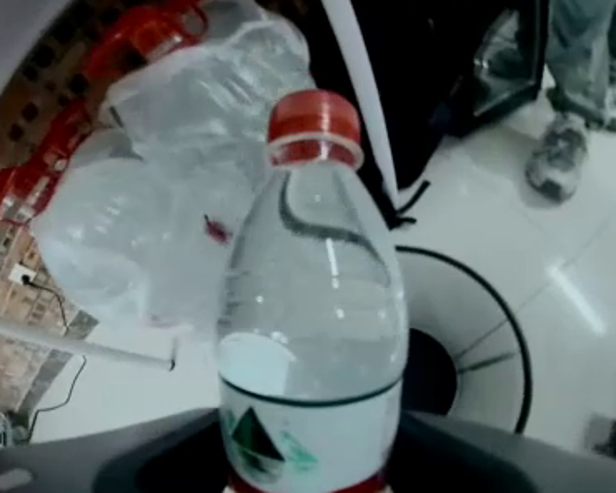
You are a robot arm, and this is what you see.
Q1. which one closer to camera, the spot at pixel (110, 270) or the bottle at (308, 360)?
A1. bottle at (308, 360)

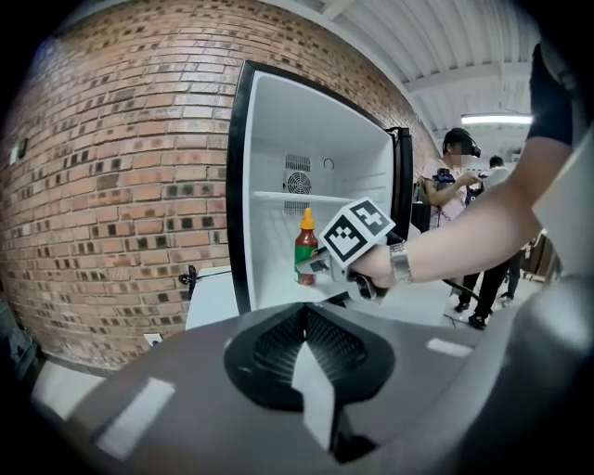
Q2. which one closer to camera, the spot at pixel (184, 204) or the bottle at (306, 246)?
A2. bottle at (306, 246)

